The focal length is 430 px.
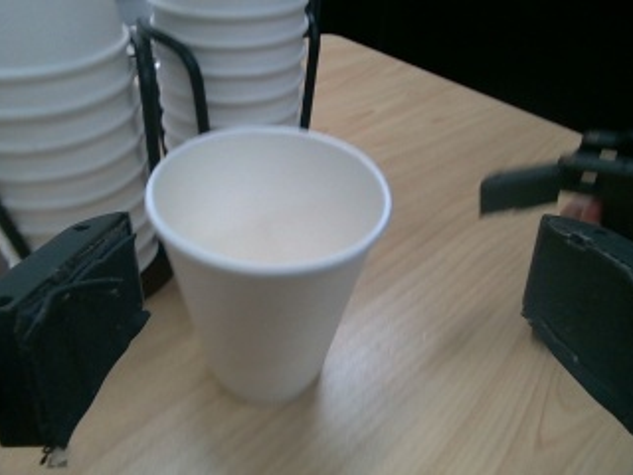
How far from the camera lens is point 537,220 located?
0.342 meters

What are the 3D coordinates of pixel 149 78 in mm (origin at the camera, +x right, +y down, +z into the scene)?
(-76, -72, 193)

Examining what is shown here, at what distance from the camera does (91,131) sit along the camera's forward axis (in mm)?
183

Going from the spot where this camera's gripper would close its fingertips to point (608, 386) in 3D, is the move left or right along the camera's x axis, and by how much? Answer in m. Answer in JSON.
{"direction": "right", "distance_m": 0.043}

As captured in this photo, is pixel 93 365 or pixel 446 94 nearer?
pixel 93 365

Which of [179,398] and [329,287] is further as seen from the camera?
[179,398]

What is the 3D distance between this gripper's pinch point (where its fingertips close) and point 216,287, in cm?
4.9

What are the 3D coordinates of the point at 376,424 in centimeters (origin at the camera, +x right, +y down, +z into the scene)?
(2.9, 9.0, 20.7)

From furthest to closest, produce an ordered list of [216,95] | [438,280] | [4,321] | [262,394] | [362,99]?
[362,99], [438,280], [216,95], [262,394], [4,321]

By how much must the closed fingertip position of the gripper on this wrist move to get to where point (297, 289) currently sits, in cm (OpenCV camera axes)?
(-1.3, 1.0, 2.8)

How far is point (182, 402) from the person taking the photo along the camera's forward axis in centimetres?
20.5

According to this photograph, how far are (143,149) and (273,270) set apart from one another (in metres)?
0.124

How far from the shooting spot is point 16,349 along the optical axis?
6.1cm

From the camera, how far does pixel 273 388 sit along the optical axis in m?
0.198

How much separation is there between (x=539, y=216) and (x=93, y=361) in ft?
1.143

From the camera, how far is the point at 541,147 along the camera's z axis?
437mm

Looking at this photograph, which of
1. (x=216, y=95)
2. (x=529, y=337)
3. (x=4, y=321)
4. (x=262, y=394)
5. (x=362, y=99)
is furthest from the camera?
(x=362, y=99)

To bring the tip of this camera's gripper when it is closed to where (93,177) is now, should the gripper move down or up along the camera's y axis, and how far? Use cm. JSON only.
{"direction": "up", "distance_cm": 3.5}

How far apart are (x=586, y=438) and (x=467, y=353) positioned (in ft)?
0.216

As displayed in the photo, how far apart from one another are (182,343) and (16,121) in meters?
0.129

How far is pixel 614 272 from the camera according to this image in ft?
0.231

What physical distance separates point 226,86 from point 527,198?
17.0 cm

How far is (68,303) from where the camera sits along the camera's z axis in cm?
6.9

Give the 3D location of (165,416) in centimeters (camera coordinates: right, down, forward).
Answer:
(-7.1, 8.4, 19.9)

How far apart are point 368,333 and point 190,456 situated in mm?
112

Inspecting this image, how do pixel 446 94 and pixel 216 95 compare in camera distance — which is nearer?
pixel 216 95

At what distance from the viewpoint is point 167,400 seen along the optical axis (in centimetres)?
20.5
